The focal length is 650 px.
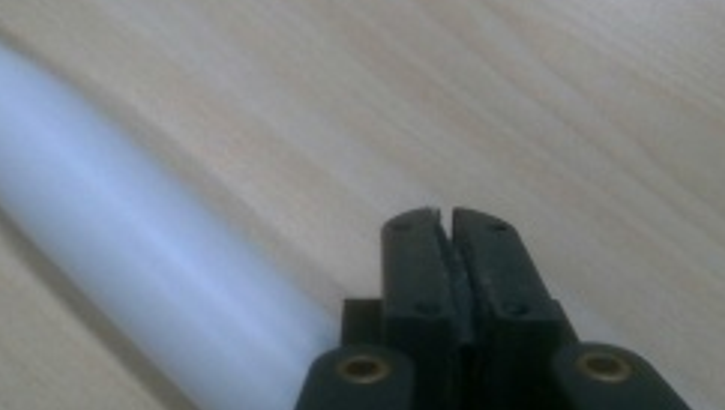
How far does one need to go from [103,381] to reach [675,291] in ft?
0.372

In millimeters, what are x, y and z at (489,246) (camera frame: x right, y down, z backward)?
(18, 6, -90)

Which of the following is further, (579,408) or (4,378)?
(4,378)

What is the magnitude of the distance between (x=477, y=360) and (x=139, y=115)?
0.317ft

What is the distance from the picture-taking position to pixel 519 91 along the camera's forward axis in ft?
0.492

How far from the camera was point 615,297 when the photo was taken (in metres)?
0.131

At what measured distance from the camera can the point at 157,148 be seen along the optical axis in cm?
13.9

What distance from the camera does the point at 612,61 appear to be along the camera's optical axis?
155mm

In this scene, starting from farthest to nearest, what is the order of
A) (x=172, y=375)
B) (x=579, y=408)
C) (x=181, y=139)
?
(x=181, y=139) > (x=172, y=375) > (x=579, y=408)

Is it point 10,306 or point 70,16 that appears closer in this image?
point 10,306

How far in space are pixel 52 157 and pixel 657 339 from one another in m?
0.124

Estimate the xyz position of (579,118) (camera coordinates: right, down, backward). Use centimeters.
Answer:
(5.0, -2.0, -14.8)

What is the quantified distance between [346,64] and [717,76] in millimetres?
90

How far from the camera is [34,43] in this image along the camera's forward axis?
0.148 m

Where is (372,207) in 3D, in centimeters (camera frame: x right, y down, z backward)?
(0.2, 0.1, -13.6)

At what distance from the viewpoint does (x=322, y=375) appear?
0.069m

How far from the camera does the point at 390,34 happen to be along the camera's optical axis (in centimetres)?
15.5

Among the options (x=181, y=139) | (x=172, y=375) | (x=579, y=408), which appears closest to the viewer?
(x=579, y=408)

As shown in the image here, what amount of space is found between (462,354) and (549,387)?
0.53 inches

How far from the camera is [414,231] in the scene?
0.311 ft

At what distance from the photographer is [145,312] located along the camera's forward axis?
11.6cm

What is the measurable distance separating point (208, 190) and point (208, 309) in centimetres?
4.5

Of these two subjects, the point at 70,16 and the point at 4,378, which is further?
the point at 70,16
